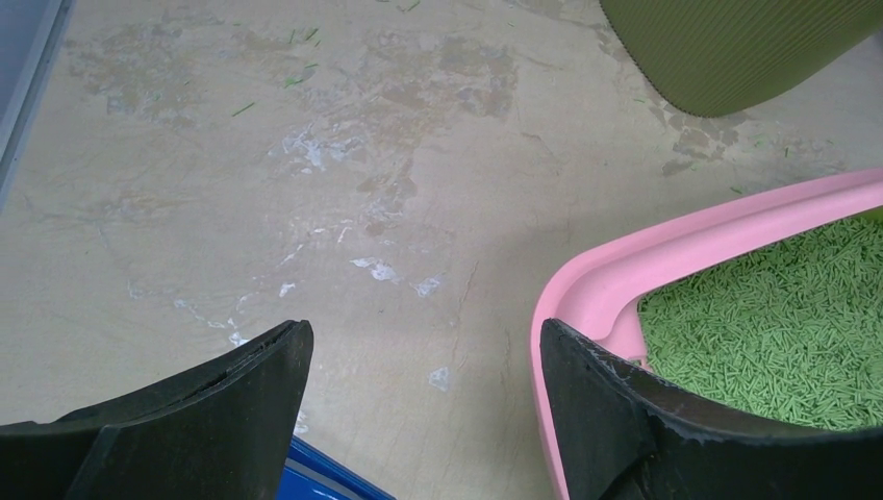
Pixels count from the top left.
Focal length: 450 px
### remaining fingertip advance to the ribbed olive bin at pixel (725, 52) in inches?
10.6 inches along the approach axis.

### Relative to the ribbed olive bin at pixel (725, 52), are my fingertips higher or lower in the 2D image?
The fingertips are lower in the 2D image.

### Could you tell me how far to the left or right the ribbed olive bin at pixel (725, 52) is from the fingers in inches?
Just about 8.9 inches to the right.

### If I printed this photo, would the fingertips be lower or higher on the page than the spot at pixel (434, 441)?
The fingertips are higher in the photo.

